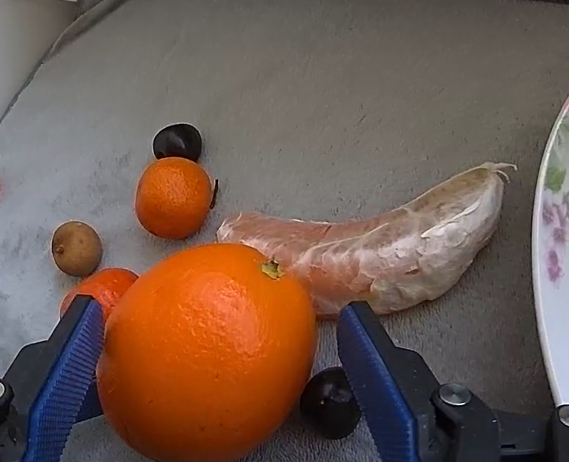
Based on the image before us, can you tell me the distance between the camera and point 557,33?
16.5 centimetres

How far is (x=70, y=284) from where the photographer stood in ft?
0.69

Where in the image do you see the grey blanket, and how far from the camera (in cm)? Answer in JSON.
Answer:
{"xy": [355, 114], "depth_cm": 19.1}

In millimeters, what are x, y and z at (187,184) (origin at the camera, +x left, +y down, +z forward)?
(41, -19, 180)

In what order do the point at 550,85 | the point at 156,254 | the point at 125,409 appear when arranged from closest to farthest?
the point at 125,409
the point at 550,85
the point at 156,254

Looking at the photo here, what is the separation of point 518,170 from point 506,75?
4.9 cm

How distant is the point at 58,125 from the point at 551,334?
320mm

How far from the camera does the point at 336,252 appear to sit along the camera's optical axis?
13.8cm

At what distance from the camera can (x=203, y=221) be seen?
0.621 ft

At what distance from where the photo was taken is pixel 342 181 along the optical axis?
0.18m

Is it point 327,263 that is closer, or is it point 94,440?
point 327,263

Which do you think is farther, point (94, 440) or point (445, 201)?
point (94, 440)

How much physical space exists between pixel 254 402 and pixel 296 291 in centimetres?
3.4

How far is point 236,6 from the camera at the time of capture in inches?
10.37

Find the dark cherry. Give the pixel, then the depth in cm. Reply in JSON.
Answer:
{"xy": [328, 402], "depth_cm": 12.5}

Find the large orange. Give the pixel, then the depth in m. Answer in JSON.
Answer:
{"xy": [207, 355], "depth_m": 0.106}

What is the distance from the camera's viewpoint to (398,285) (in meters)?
0.13

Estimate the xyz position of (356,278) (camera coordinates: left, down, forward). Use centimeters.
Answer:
(-2.2, 1.5, 13.4)

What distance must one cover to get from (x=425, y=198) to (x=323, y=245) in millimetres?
41

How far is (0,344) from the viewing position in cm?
20.5
